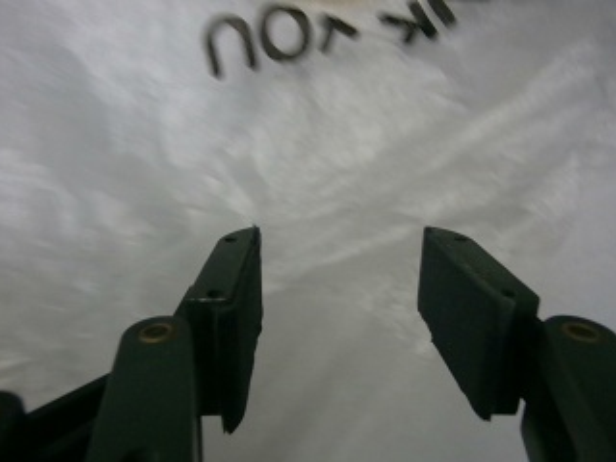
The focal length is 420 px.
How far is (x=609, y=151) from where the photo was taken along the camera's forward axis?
0.18 metres

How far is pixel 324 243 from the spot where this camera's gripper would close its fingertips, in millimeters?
75

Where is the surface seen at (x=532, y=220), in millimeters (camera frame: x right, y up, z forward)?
(95, 4, 176)

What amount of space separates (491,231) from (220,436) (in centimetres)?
14.1

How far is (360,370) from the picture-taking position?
6.62 inches

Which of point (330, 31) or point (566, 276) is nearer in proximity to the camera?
point (566, 276)

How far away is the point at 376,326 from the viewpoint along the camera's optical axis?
0.17 meters

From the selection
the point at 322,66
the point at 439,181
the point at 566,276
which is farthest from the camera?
the point at 322,66

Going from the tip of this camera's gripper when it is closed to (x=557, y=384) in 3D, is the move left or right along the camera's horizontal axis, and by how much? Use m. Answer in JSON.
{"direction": "right", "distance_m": 0.027}

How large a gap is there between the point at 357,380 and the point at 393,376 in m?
0.01

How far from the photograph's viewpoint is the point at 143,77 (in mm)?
228

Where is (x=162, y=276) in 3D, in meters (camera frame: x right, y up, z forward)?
(-0.068, -0.021, 0.195)

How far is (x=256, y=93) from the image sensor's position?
22.1 centimetres

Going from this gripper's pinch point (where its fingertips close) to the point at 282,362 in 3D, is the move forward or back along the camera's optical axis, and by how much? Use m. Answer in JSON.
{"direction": "forward", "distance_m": 0.061}

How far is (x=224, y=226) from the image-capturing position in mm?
198

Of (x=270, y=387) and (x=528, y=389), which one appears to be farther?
(x=270, y=387)

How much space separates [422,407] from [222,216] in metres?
0.12

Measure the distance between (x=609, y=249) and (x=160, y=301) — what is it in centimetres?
19.3

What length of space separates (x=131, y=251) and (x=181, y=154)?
0.05 meters

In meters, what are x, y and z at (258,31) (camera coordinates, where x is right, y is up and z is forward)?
(-0.027, 0.111, 0.232)

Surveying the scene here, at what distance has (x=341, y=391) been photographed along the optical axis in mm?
167

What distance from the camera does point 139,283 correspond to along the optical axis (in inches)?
7.71

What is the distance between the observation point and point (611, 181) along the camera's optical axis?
0.18m

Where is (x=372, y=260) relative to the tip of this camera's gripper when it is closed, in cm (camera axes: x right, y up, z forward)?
(1.9, -0.5, 6.9)

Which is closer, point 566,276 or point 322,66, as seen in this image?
point 566,276

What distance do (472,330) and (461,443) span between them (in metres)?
0.10

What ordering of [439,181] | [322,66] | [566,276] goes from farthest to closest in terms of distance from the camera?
[322,66], [439,181], [566,276]
